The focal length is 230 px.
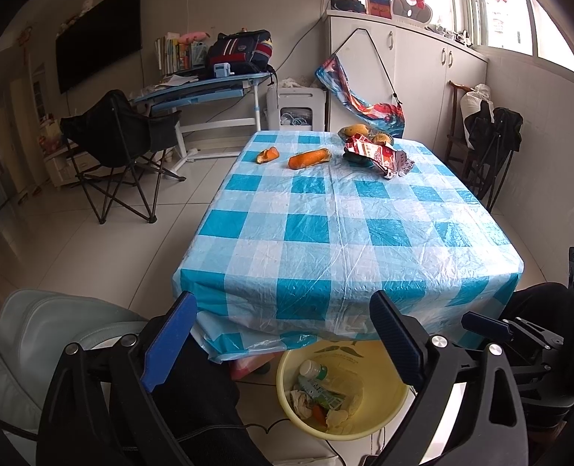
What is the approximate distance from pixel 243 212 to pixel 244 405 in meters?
0.481

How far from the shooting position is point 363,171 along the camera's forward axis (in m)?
0.419

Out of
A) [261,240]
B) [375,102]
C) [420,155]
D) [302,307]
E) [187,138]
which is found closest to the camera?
[302,307]

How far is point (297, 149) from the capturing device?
0.497 m

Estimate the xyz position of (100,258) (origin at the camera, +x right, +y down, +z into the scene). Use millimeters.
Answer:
(-894, 129, 825)

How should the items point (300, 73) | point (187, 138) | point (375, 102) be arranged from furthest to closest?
point (187, 138), point (300, 73), point (375, 102)

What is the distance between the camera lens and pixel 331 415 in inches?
14.98

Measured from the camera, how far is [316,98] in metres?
1.210

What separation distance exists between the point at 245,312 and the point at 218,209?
6.19 inches

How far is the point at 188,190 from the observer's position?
1.220m

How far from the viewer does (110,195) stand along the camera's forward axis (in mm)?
895

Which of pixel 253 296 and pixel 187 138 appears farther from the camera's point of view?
pixel 187 138

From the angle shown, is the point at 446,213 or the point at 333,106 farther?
the point at 333,106

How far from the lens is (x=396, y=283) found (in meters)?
0.220

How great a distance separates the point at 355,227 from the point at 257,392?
1.578 ft

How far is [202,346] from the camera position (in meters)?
0.270

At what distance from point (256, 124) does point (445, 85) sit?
1.346m

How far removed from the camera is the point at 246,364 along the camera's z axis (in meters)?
0.346

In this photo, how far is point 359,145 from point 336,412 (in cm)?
56.1

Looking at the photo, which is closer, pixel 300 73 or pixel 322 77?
pixel 322 77

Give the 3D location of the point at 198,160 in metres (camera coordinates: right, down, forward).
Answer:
(-0.647, -0.529, 1.536)

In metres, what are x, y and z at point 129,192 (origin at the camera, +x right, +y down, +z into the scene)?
(-1.040, -0.263, 1.235)

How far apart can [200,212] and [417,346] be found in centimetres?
111.5
